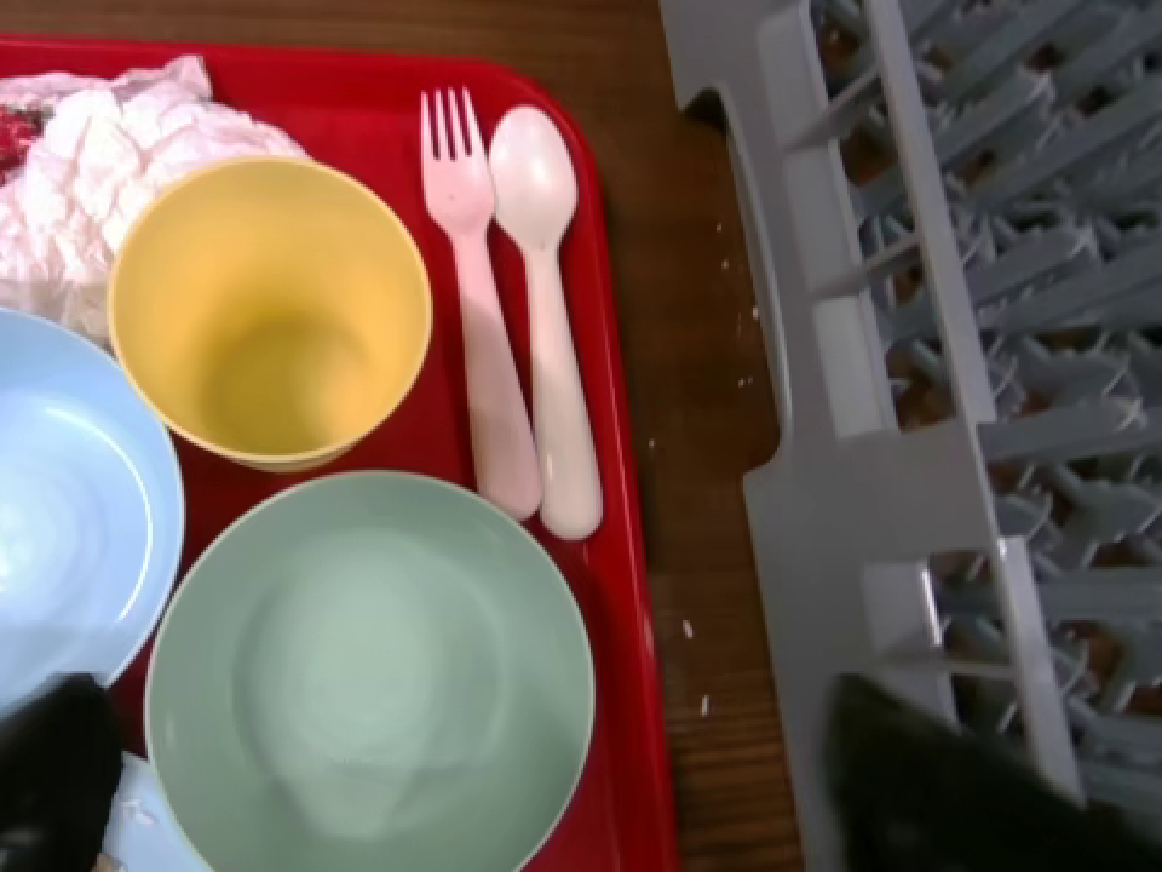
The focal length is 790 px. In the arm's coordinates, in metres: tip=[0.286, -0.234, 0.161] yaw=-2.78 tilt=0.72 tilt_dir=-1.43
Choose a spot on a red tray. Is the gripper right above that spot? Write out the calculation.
Red tray: pixel (340, 98)
Where the gripper would land: (371, 663)
Gap right in the picture ≈ -0.019 m
Gap up in the picture ≈ 0.202 m
Picture right, in the arm's axes = (cos(yaw), sin(yaw)) = (cos(-2.78), sin(-2.78)) = (-0.935, -0.354)
Picture up, in the arm's axes = (-sin(yaw), cos(yaw)) = (0.354, -0.935)
Move = gap right × picture right + gap up × picture up = -0.019 × (-0.935, -0.354) + 0.202 × (0.354, -0.935) = (0.089, -0.182) m
New position = tip + move = (0.286, -0.234) + (0.089, -0.182) = (0.375, -0.416) m
Length of the move = √(0.089² + (-0.182)²) = 0.203 m
Lined up (within 0.02 m)? 0.203 ≥ 0.02, so no
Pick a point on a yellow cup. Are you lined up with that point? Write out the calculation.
Yellow cup: pixel (269, 303)
Where the gripper would land: (371, 663)
Gap right in the picture ≈ -0.038 m
Gap up in the picture ≈ 0.114 m
Picture right, in the arm's axes = (cos(yaw), sin(yaw)) = (cos(-2.78), sin(-2.78)) = (-0.935, -0.354)
Picture up, in the arm's axes = (-sin(yaw), cos(yaw)) = (0.354, -0.935)
Move = gap right × picture right + gap up × picture up = -0.038 × (-0.935, -0.354) + 0.114 × (0.354, -0.935) = (0.076, -0.093) m
New position = tip + move = (0.286, -0.234) + (0.076, -0.093) = (0.362, -0.327) m
Length of the move = √(0.076² + (-0.093)²) = 0.120 m
Lined up (within 0.02 m)? 0.120 ≥ 0.02, so no
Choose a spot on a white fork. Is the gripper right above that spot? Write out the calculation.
White fork: pixel (458, 182)
Where the gripper would land: (371, 663)
Gap right in the picture ≈ 0.026 m
Gap up in the picture ≈ 0.170 m
Picture right, in the arm's axes = (cos(yaw), sin(yaw)) = (cos(-2.78), sin(-2.78)) = (-0.935, -0.354)
Picture up, in the arm's axes = (-sin(yaw), cos(yaw)) = (0.354, -0.935)
Move = gap right × picture right + gap up × picture up = 0.026 × (-0.935, -0.354) + 0.170 × (0.354, -0.935) = (0.036, -0.168) m
New position = tip + move = (0.286, -0.234) + (0.036, -0.168) = (0.322, -0.402) m
Length of the move = √(0.036² + (-0.168)²) = 0.172 m
Lined up (within 0.02 m)? 0.172 ≥ 0.02, so no
